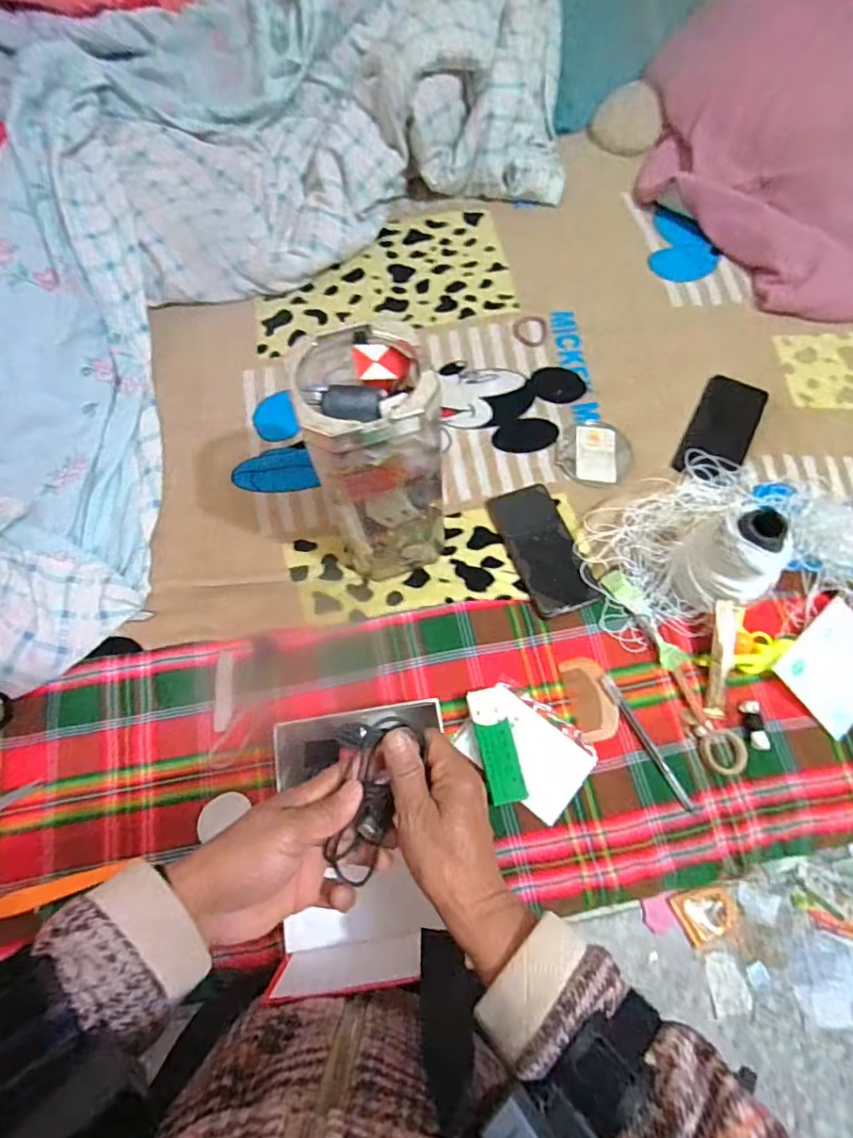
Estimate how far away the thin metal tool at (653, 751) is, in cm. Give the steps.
Opposite edges: (602, 676), (692, 812)
Actual span parallel to the image plane ≈ 16.8 cm
Apparent span = √((692 - 602)² + (812 - 676)²) = 163 px
Focal length ≈ 550 px
Distance from the camera = focal length · actual span / apparent span = 550 · 16.8 / 163 = 56.7 cm
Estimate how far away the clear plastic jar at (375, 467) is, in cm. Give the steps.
Opposite edges: (347, 327), (414, 569)
Actual span parallel to the image plane ≈ 24.6 cm
Apparent span = √((414 - 347)² + (569 - 327)²) = 251 px
Distance from the camera = focal length · actual span / apparent span = 550 · 24.6 / 251 = 53.9 cm
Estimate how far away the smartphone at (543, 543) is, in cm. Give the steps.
Opposite edges: (513, 491), (570, 612)
Actual span parallel to the image plane ≈ 15.7 cm
Apparent span = √((570 - 513)² + (612 - 491)²) = 134 px
Distance from the camera = focal length · actual span / apparent span = 550 · 15.7 / 134 = 64.4 cm
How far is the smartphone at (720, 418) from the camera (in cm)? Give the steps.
Opposite edges: (720, 375), (681, 473)
Actual span parallel to the image plane ≈ 13.6 cm
Apparent span = √((720 - 681)² + (473 - 375)²) = 105 px
Distance from the camera = focal length · actual span / apparent span = 550 · 13.6 / 105 = 71.2 cm
